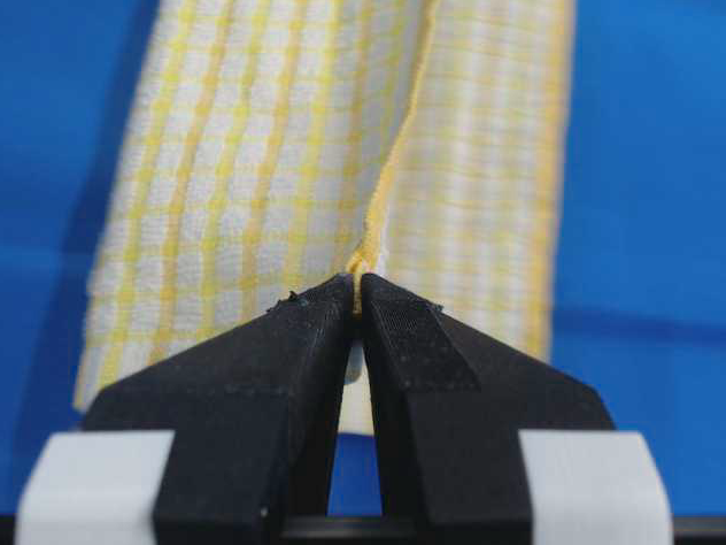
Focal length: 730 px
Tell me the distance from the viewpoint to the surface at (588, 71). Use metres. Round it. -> 0.29 m or so.
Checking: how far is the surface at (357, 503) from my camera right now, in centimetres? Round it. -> Around 24 cm.
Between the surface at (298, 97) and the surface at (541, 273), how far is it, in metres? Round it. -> approx 0.11 m
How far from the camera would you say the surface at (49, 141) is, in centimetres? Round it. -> I'd say 25 cm.
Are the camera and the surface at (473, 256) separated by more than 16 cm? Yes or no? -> Yes.
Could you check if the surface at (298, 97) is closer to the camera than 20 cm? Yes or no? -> No.
